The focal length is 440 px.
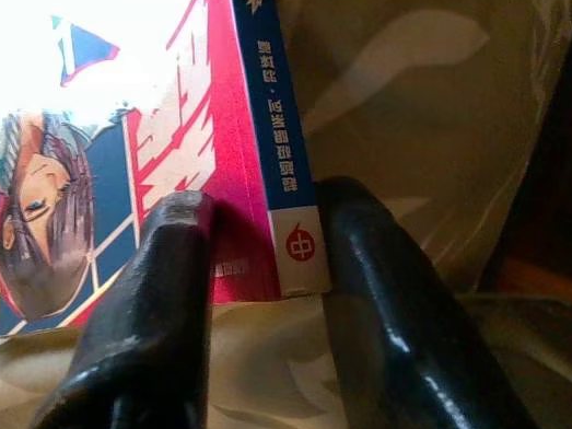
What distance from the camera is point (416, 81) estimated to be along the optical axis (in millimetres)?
128

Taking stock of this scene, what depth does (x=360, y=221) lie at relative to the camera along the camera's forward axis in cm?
7.5

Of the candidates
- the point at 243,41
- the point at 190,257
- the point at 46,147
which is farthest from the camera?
the point at 46,147

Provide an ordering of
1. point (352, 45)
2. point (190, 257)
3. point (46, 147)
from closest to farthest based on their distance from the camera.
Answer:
point (190, 257) → point (352, 45) → point (46, 147)

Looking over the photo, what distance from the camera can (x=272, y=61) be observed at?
0.297 feet

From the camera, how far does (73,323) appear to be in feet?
0.473

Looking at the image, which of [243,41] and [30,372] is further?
[30,372]

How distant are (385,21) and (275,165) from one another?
6.1 cm

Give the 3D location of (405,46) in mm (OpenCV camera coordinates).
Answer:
(33, -48, 124)

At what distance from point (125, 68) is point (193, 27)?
0.032 m

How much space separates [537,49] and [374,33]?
0.273 feet

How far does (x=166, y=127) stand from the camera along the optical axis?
12.2 cm

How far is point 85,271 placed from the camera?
141 millimetres

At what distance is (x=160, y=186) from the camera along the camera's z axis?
0.123 meters

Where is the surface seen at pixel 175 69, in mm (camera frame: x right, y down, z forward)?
(-31, -40, 118)

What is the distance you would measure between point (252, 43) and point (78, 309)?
0.345 ft

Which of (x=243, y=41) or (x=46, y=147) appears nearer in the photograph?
(x=243, y=41)

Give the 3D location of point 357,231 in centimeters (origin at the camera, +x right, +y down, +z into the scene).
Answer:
(1.1, 0.3, 7.4)

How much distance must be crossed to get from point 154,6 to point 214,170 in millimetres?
56

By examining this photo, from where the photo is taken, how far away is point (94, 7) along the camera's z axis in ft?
0.430

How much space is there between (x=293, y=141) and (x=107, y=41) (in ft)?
0.270

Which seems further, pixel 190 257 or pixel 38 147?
pixel 38 147

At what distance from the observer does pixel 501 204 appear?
169 millimetres
